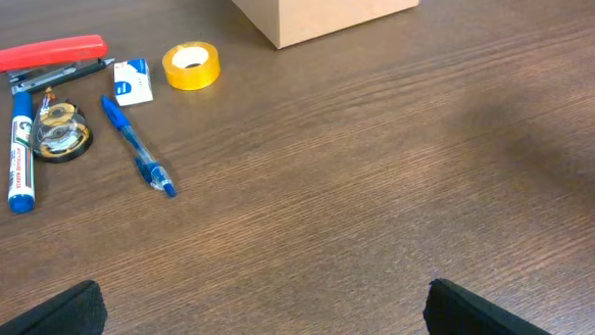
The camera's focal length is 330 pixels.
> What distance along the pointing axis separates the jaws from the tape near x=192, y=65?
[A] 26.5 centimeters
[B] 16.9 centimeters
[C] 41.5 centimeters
A
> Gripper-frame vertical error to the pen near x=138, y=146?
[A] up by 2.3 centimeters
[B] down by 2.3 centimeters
B
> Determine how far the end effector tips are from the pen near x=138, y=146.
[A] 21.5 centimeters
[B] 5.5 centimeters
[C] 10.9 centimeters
A
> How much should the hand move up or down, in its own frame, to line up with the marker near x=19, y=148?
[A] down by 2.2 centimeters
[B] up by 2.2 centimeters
A
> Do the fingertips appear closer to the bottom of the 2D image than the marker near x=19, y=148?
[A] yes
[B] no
A
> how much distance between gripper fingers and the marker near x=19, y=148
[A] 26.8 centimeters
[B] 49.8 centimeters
A
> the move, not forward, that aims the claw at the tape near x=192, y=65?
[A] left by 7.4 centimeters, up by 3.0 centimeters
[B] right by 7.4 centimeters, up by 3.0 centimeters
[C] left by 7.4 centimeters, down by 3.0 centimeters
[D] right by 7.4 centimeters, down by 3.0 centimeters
A
